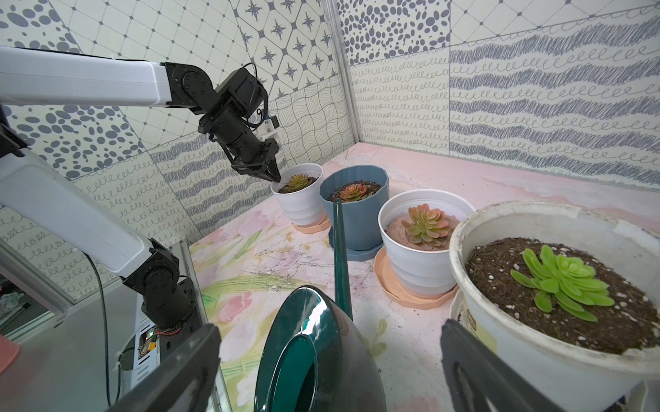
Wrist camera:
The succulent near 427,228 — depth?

~31.5 cm

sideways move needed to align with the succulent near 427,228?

right by 13.5 cm

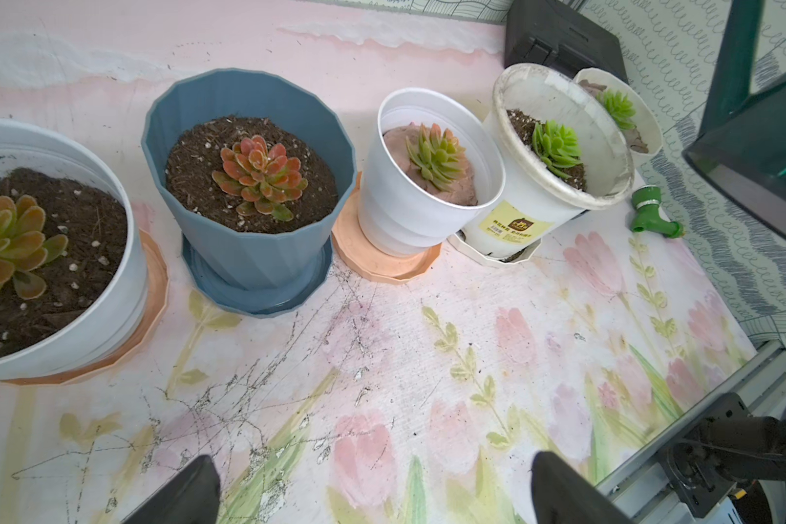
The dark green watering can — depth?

~23.0 cm

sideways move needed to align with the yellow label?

right by 14.5 cm

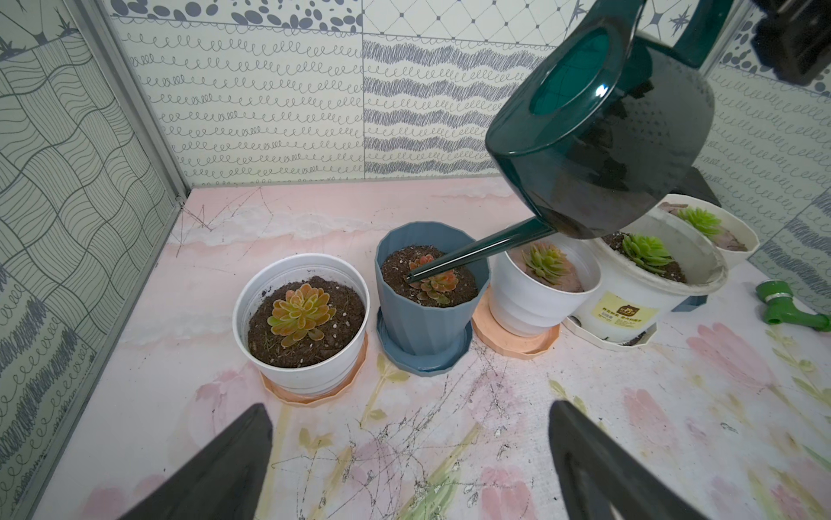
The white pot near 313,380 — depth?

~27.1 cm

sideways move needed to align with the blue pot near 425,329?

right by 1.7 cm

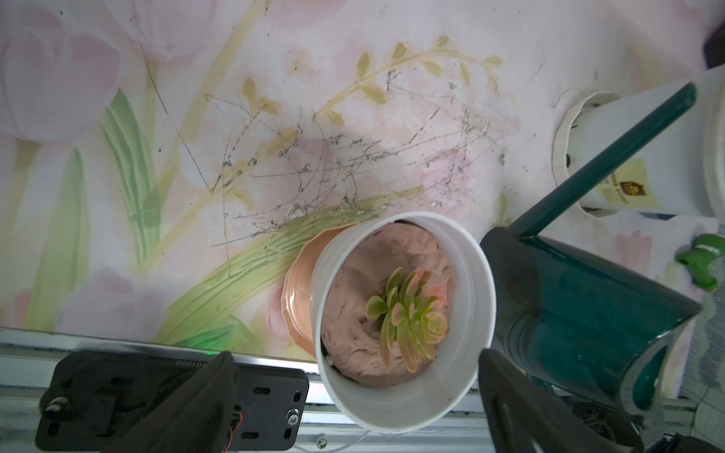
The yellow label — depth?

~29.7 cm

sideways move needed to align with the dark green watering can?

right by 20.6 cm

